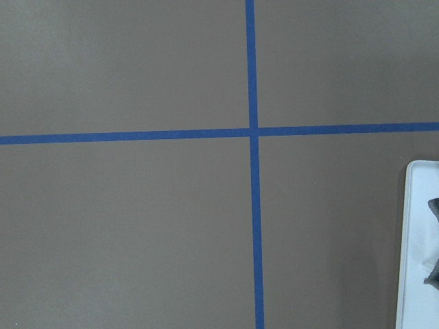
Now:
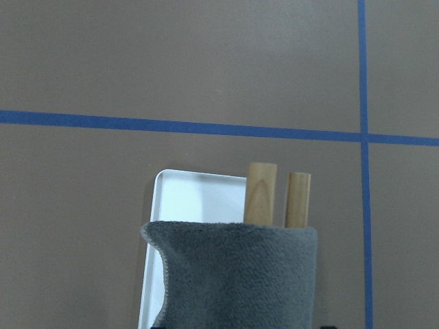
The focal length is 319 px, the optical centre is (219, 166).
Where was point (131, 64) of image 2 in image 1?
[383, 83]
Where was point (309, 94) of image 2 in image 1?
out of view
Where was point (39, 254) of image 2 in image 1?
[331, 220]
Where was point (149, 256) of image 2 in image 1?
[405, 224]
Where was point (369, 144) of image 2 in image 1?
out of view
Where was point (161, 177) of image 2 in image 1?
[411, 166]
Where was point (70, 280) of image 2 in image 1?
[351, 238]
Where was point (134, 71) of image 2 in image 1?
[386, 88]
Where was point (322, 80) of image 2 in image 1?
out of view
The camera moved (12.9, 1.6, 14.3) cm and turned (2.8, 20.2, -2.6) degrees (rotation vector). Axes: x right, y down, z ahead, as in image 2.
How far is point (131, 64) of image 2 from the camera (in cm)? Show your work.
Match in image 1: (383, 83)
Lens distortion: small
Corrected for the turn = (383, 83) rotated by (-2.8, -20.2, 2.6) degrees = (260, 112)
Parallax in x = 260 - 131 = 129 px
Pixels from centre = 260 - 219 = 41 px
Depth = (focal length · move right - pixels from centre · move ahead) / parallax = (319 · 12.9 - 41 · 14.3) / 129 = (4115.1 - 586.3) / 129 = 3528.8 / 129 = 27.4 cm
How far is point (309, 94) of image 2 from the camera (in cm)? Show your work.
Match in image 1: out of view, so can't triangulate
Depth by eye ≈ 33.0 cm
